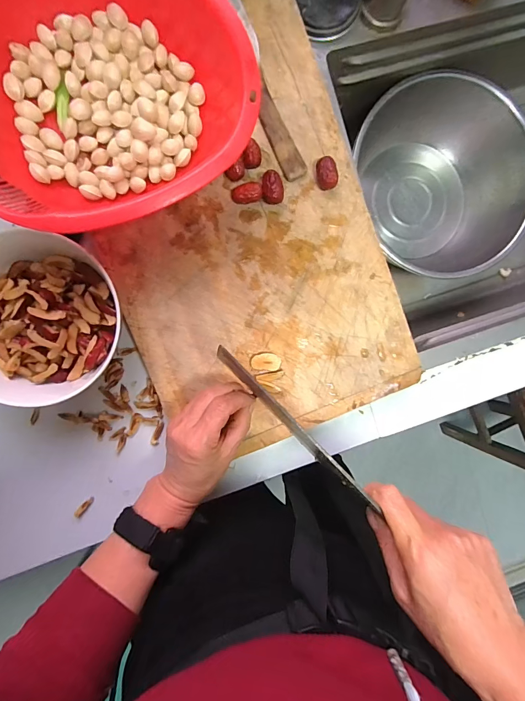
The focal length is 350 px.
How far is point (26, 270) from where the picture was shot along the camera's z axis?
1.122 ft

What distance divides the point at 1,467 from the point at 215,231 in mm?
347

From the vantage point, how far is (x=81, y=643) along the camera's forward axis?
0.268 m

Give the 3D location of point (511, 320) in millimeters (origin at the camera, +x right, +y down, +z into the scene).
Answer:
(312, -37, 440)

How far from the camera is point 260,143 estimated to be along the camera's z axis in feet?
1.198

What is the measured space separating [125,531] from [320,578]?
17.5 cm

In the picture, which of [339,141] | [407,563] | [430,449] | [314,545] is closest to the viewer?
[407,563]

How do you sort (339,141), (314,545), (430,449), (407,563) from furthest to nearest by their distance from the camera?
(430,449) > (339,141) > (314,545) > (407,563)

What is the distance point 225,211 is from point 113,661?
0.409 m

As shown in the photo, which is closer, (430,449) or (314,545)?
(314,545)

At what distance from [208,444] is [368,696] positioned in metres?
0.190

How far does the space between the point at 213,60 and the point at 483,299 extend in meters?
0.572

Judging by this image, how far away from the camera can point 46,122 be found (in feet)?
1.052

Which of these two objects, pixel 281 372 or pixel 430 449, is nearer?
pixel 281 372

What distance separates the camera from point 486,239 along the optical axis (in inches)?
23.56

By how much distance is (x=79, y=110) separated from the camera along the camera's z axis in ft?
1.029

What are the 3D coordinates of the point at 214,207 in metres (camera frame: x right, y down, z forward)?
(-0.050, -0.149, 0.366)

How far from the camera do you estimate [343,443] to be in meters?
0.425

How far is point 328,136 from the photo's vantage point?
37.1 centimetres

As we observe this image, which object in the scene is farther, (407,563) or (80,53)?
(80,53)

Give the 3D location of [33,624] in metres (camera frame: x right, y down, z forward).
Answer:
(-0.180, 0.215, 0.276)

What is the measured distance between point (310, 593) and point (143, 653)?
0.164 m

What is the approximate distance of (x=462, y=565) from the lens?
0.754 ft
